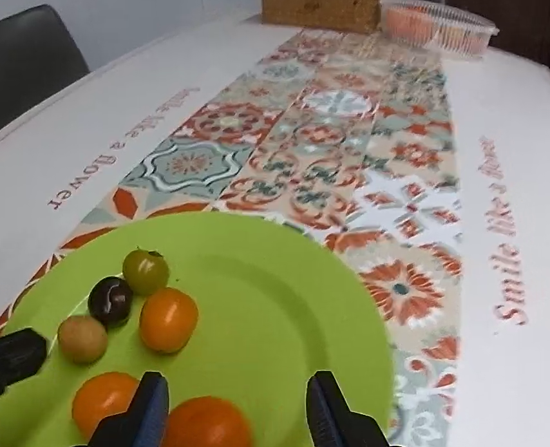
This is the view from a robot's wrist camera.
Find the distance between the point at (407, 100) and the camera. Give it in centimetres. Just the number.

49.1

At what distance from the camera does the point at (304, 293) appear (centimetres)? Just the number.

22.6

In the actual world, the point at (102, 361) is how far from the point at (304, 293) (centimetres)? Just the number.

12.2

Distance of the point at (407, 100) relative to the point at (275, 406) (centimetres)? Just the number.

43.8

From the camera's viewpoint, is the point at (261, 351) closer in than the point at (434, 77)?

Yes.

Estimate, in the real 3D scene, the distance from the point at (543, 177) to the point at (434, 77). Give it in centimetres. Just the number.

28.3

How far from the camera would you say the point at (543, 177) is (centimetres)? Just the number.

36.8

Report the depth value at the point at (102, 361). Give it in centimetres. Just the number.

19.8

